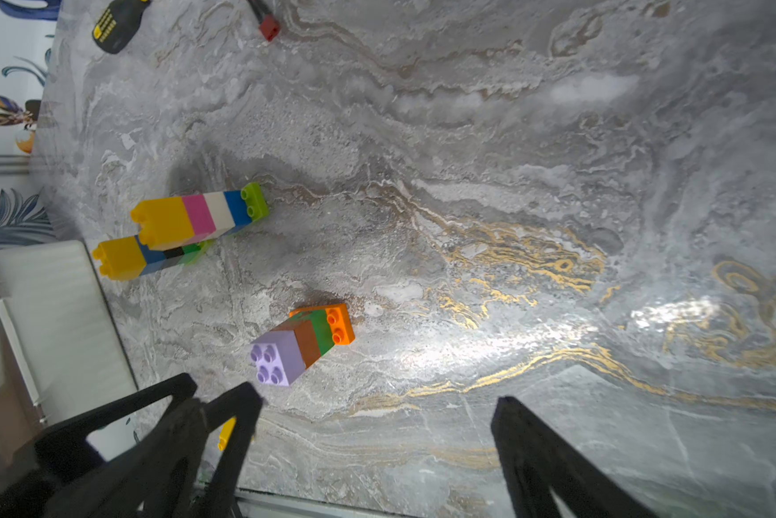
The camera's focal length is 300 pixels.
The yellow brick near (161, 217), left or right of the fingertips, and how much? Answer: Looks like 14.6cm left.
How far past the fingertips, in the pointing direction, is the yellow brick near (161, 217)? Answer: That'd be 14.5cm.
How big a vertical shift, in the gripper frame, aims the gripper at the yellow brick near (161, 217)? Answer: A correction of 0.6cm up.
